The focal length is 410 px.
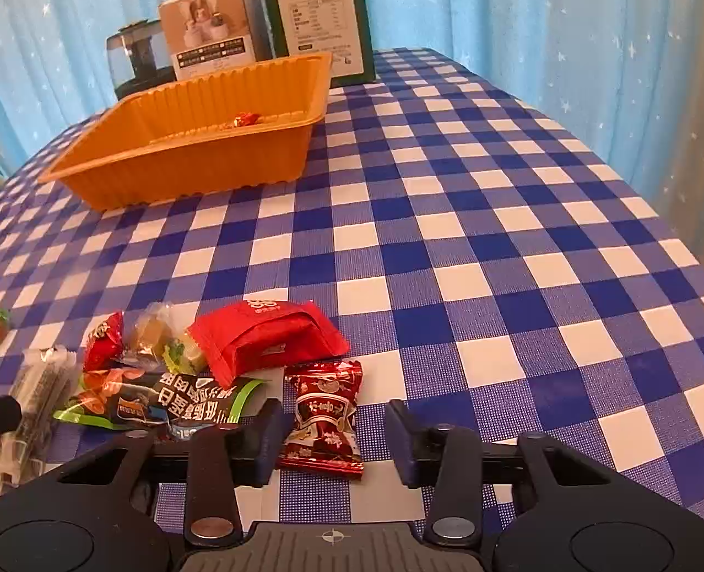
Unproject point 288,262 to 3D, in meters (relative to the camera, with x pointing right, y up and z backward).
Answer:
(-0.040, 0.015, -0.260)

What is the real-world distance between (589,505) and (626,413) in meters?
0.133

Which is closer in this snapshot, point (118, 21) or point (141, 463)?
point (141, 463)

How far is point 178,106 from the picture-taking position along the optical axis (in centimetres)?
44.1

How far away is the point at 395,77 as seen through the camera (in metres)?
0.538

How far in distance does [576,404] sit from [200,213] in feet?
0.983

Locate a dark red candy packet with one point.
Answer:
[325,420]

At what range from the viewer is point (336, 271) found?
0.817ft

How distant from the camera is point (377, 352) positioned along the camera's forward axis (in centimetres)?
20.1

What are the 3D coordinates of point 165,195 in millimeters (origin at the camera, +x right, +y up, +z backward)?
(-166, 84, -338)

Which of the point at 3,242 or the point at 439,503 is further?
the point at 3,242

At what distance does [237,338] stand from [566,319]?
0.550ft

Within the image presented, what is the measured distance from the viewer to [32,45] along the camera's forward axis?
794mm

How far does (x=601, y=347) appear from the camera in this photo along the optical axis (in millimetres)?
183

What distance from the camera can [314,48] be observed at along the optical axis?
484 mm

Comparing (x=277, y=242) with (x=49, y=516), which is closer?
(x=49, y=516)

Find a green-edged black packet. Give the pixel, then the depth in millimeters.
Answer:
(157,400), 166 millimeters

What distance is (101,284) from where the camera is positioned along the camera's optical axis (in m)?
0.270

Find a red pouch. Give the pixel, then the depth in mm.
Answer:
(267, 340), 181 mm

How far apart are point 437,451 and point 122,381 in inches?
5.99
